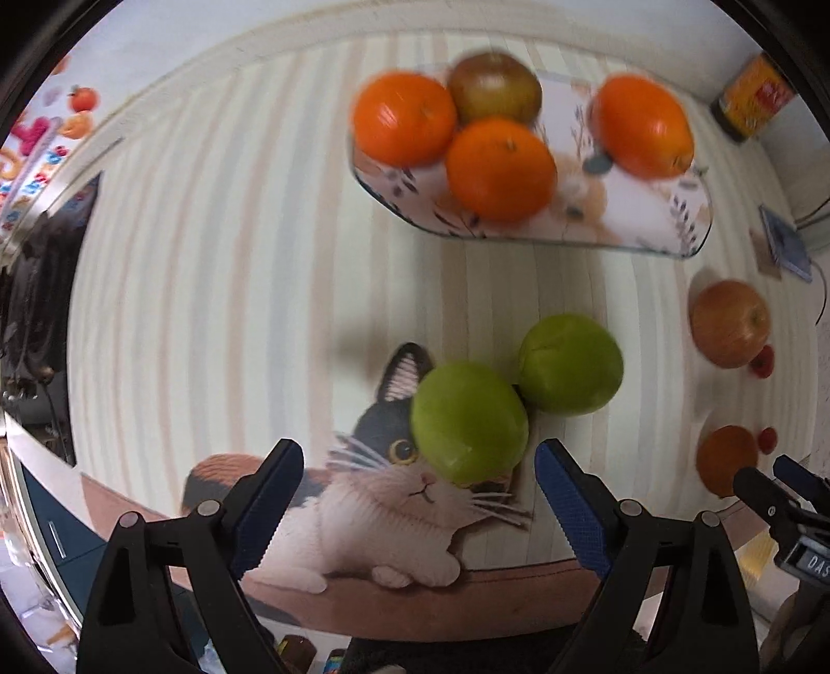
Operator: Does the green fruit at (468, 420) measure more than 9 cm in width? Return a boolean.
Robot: false
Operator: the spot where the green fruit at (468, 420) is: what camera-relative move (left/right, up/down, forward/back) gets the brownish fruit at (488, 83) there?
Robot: left 1.9 cm, down 18.4 cm and forward 0.4 cm
